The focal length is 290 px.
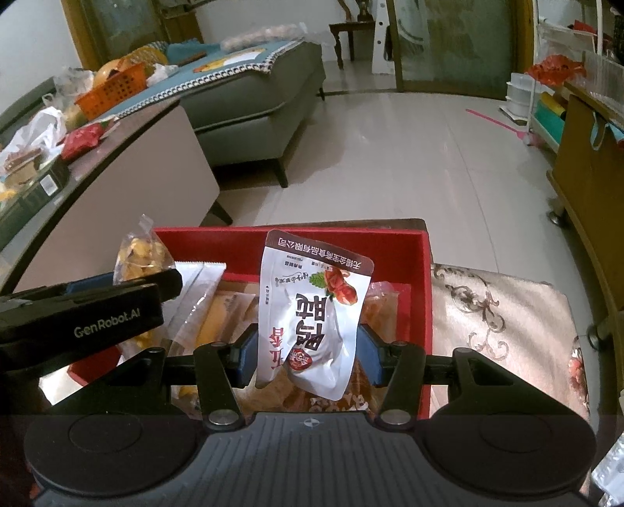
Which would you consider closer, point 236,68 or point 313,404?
point 313,404

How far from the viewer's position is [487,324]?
0.722 feet

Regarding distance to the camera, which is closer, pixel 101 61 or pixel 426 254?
pixel 426 254

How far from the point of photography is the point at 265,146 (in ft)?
2.457

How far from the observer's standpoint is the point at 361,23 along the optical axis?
163.5cm

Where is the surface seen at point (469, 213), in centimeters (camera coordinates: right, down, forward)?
(41.4, -13.3, 67.8)

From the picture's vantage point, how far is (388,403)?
0.061 m

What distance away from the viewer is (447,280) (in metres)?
0.264

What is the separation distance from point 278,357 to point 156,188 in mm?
518

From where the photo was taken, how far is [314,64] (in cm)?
99.0

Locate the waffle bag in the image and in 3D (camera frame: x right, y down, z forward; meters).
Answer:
(140, 254), at (-0.111, -0.007, 0.166)

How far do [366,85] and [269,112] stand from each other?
119.1 cm

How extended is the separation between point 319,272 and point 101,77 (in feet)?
3.864

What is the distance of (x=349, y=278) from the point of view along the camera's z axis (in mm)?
153

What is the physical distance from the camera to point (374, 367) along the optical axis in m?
0.099

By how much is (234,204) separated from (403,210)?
507 millimetres

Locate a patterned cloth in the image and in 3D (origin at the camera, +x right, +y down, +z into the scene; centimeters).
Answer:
(499, 312), at (17.3, 4.4, 22.5)

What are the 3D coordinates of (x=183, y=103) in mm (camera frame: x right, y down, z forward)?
(-335, -423, 624)

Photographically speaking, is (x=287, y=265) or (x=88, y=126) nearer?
(x=287, y=265)
